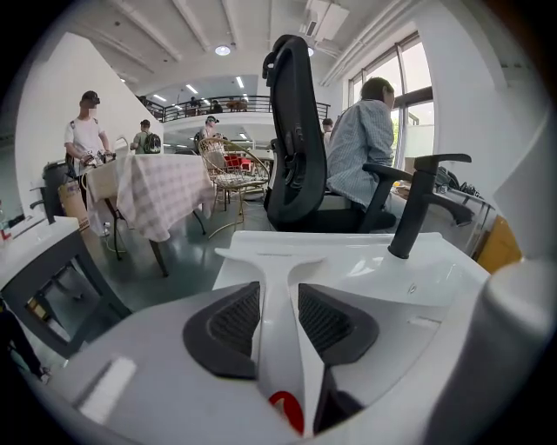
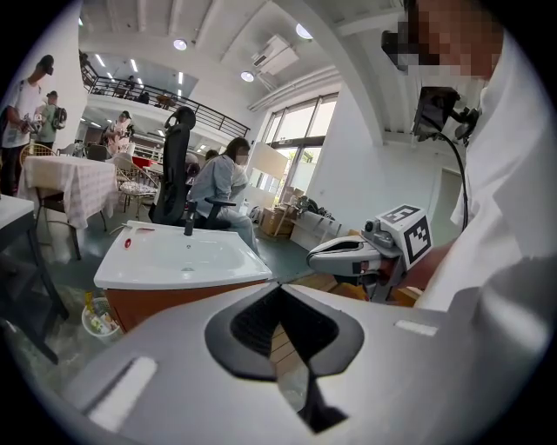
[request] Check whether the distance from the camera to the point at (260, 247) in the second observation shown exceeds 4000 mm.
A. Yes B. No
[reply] B
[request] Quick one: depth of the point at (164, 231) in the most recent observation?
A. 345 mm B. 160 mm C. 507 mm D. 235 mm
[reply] C
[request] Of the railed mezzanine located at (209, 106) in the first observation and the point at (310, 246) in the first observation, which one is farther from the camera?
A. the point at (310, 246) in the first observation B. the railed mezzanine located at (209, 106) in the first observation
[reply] B
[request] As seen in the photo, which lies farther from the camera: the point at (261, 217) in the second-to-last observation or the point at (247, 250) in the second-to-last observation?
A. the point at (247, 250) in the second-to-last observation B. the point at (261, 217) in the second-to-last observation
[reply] B
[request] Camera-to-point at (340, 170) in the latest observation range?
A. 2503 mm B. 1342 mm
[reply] A
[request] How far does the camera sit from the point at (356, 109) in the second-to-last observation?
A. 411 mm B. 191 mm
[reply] A
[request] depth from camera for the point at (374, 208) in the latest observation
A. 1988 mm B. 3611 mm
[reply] A
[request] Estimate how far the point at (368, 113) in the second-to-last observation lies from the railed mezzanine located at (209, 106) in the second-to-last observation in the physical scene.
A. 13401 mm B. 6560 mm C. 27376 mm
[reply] B
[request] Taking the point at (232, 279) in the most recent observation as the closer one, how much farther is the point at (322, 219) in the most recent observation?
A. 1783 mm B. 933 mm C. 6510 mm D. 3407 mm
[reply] A
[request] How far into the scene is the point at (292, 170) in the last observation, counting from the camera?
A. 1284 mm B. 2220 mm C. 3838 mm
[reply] C
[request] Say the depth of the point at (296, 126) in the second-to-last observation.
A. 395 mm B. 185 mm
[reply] A
